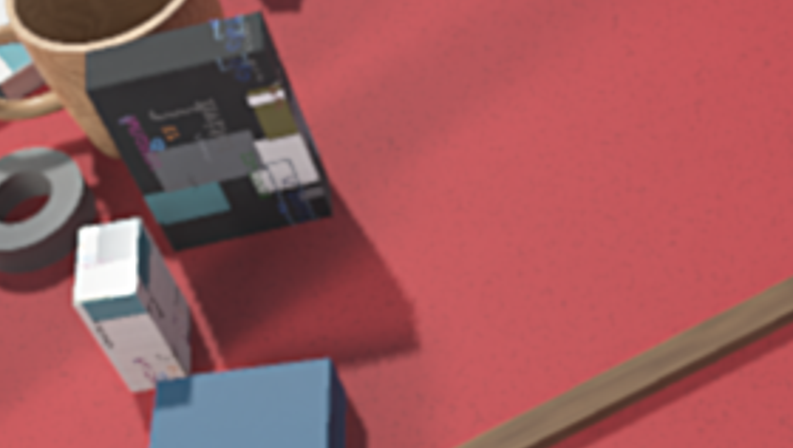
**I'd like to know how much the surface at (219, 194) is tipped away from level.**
About 90 degrees

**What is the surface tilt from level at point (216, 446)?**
About 0 degrees

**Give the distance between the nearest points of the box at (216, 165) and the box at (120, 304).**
About 1.3 in

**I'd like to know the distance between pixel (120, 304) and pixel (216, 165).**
About 3.3 in

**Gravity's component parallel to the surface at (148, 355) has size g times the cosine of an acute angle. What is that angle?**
About 0 degrees

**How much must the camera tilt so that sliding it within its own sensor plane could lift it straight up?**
About 51 degrees

